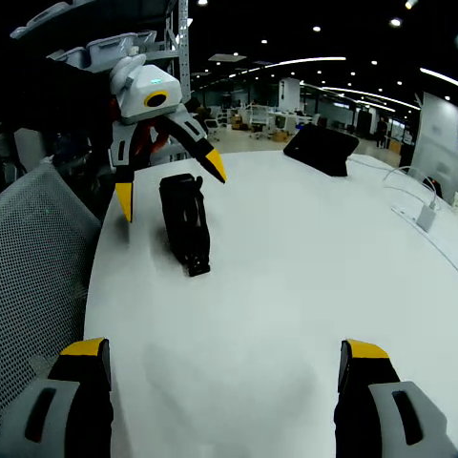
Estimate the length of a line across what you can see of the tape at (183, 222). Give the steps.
True size ≈ 4.5 cm
Edge pixels: (166, 227), (206, 222)
Size in pixels = √((206 - 166)² + (227 - 222)²) = 40 px
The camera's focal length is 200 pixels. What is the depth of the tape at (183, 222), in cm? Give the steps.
Depth = focal length · true size / size in pixels = 200 · 4.5 / 40 = 22.5 cm
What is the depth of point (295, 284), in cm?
20.2
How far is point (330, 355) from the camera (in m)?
0.138
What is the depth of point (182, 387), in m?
0.125
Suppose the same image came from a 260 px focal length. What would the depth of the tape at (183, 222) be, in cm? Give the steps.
Depth = focal length · true size / size in pixels = 260 · 4.5 / 40 = 29.2 cm
